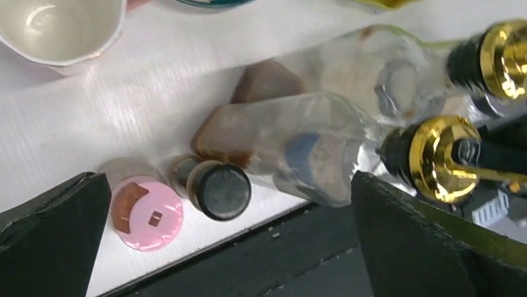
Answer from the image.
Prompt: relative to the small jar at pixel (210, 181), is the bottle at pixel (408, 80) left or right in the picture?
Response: right

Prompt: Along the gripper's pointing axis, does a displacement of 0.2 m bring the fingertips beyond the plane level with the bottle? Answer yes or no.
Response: yes

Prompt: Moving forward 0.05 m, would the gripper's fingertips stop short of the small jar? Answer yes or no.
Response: yes

